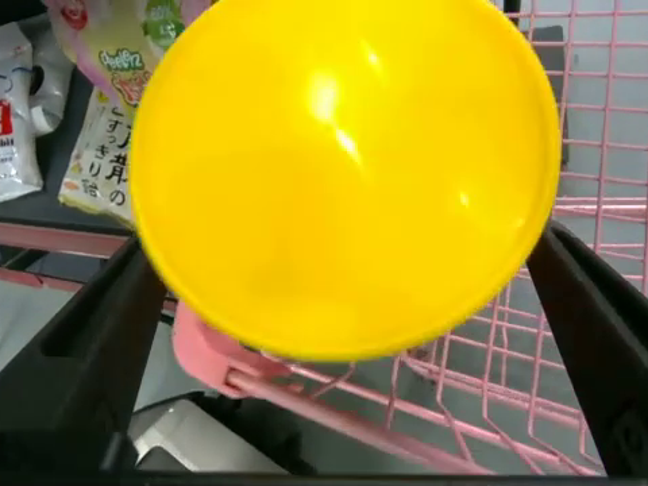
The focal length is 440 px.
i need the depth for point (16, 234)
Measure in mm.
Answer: 555 millimeters from the camera.
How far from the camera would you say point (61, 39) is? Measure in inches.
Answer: About 13.5 inches.
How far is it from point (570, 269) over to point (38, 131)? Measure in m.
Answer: Around 0.618 meters, point to point.
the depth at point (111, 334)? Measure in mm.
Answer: It's about 80 millimeters away.
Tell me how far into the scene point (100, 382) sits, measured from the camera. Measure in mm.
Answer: Estimated at 76 millimeters.
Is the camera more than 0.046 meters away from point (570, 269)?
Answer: Yes.
